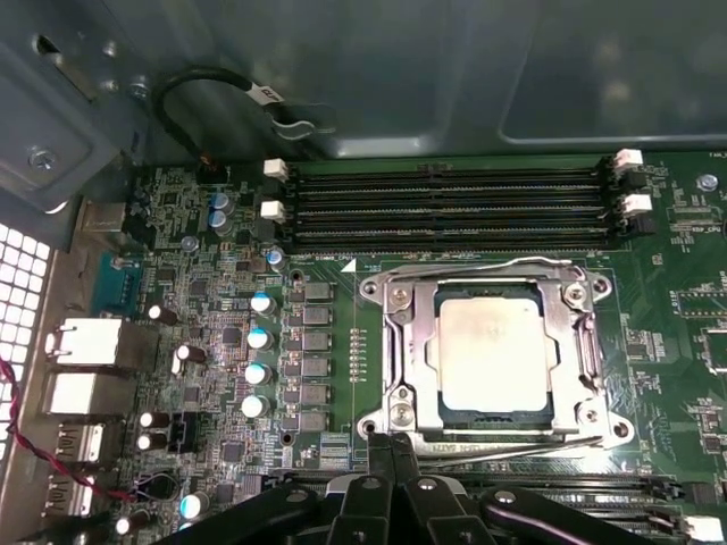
Depth-wise, of the surface at (22, 45) and the surface at (574, 89), the nearer is the surface at (22, 45).
Depth-wise, of the surface at (498, 28) and the cpu cover seen at (569, 296), the nearer is the surface at (498, 28).
Depth-wise, of the surface at (406, 39) and the surface at (704, 201), the nearer is the surface at (406, 39).
In this image, the depth of the surface at (356, 343) is roughly 18 centimetres.
The surface at (6, 232) sits 15 centimetres from the camera.
The vector from the cpu cover seen at (569, 296) to the surface at (6, 232) has a length of 20 centimetres.
